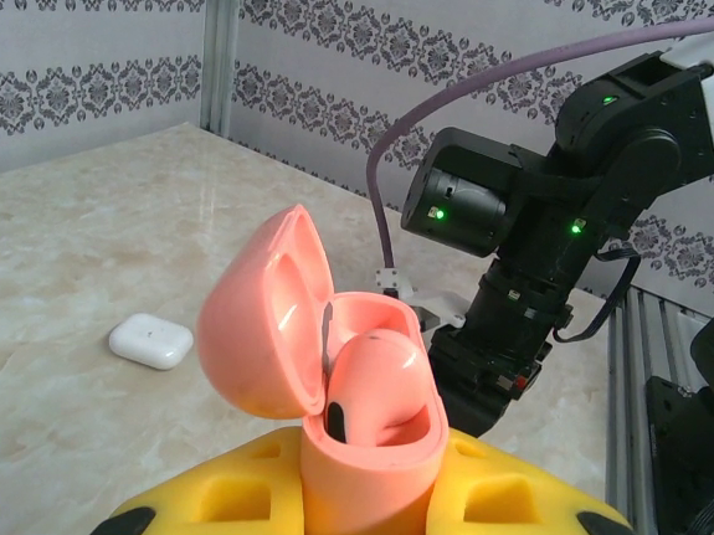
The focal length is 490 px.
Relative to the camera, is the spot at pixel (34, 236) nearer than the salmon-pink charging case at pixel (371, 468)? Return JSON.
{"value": false}
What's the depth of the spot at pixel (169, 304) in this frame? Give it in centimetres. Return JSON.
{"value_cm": 44.9}
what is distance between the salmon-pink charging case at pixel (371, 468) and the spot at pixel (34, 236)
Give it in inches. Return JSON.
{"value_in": 21.1}
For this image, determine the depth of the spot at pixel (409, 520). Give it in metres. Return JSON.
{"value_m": 0.067}
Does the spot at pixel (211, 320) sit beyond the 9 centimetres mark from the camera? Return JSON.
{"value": false}
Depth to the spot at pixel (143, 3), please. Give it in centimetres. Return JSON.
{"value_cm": 66.3}
